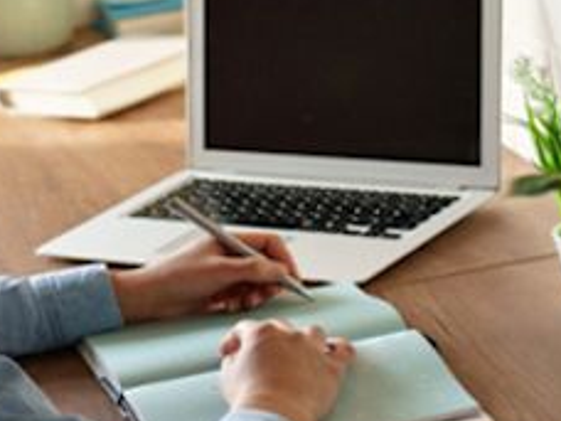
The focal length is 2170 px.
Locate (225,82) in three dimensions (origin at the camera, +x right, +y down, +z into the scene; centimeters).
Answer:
(-5, -12, 210)

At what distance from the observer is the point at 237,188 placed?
2052 millimetres

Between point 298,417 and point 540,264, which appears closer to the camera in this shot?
point 298,417

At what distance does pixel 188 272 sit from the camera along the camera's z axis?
5.72ft

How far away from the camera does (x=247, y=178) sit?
2074 millimetres

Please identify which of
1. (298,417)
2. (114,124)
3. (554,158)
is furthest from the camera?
(114,124)

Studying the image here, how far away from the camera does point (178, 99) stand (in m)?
2.44

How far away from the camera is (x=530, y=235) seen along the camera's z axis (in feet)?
6.20

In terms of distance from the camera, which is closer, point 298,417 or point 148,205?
point 298,417

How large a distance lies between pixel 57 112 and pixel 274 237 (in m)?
0.67

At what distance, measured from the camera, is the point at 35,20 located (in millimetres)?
2672

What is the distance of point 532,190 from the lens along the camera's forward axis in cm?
105

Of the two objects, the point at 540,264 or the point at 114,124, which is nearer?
the point at 540,264

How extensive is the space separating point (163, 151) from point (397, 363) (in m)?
0.69

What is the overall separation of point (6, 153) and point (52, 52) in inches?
17.0

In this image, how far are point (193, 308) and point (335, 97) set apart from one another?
0.37 m

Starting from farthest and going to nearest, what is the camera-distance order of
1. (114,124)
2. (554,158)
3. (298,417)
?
(114,124)
(554,158)
(298,417)

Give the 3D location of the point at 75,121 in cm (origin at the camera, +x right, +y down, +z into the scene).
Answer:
(-23, -10, 239)

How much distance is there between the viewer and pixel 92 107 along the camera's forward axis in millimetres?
2380

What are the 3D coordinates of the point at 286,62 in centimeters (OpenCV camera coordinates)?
(1, -14, 206)

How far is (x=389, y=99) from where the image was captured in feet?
6.57

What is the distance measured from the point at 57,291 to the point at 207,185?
0.38 metres

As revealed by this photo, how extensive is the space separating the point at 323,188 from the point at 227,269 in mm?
301
